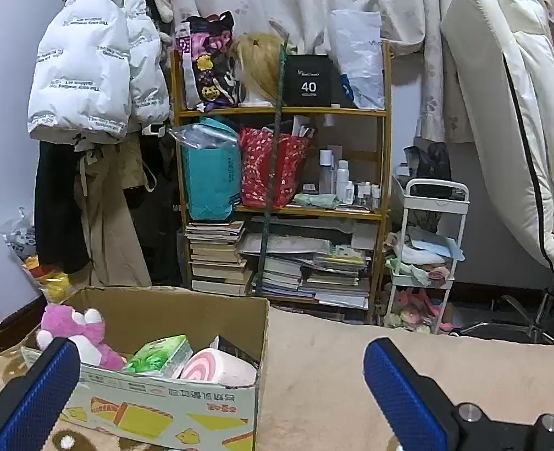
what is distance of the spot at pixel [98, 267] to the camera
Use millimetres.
About 1101 mm
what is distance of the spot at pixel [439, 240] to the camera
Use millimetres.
About 1035 mm
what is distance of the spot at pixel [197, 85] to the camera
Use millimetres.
About 1000 mm
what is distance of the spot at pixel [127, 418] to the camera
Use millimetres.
About 267 mm
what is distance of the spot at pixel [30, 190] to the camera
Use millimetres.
About 1054 mm
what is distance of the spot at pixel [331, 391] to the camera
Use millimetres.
About 382 mm
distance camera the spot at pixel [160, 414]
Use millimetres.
About 261 mm
